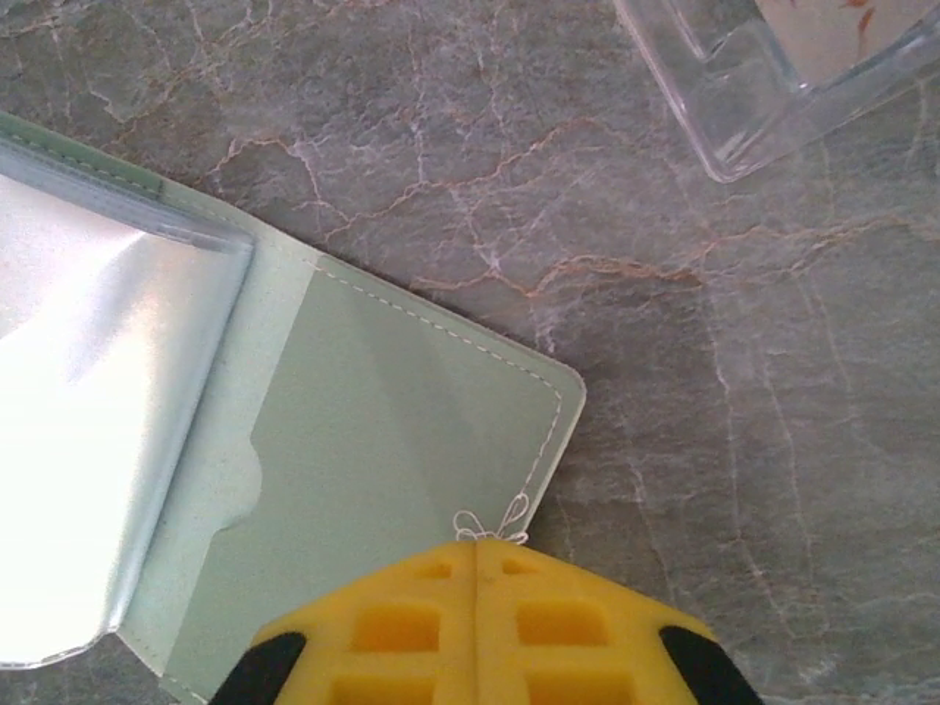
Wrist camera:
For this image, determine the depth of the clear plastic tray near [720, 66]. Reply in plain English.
In this image, the depth of the clear plastic tray near [720, 66] is roughly 10.0 centimeters.
